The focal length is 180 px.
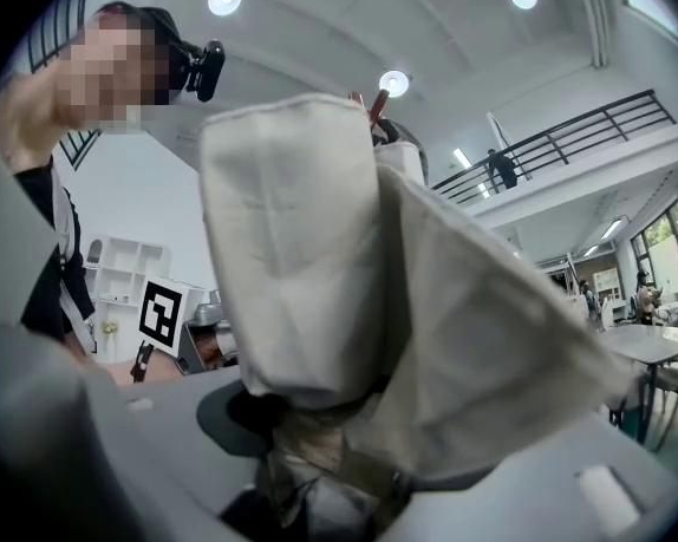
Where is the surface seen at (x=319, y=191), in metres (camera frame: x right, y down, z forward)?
(-0.009, -0.037, 0.080)

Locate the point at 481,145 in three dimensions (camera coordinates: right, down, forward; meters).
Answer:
(3.321, -3.049, 2.994)

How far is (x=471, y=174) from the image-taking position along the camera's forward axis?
2.650 meters

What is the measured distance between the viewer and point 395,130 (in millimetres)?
251

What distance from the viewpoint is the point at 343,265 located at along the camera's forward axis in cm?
8.8

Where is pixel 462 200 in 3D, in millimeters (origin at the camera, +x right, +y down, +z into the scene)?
(2386, -1414, 2900)

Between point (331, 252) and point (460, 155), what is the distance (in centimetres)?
535.0

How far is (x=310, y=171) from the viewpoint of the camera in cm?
7.7

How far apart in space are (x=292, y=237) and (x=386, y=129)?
314mm

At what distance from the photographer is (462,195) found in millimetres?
2894

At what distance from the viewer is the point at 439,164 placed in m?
3.905

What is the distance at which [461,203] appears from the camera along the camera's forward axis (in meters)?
2.930

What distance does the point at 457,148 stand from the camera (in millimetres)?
3355

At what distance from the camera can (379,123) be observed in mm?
264
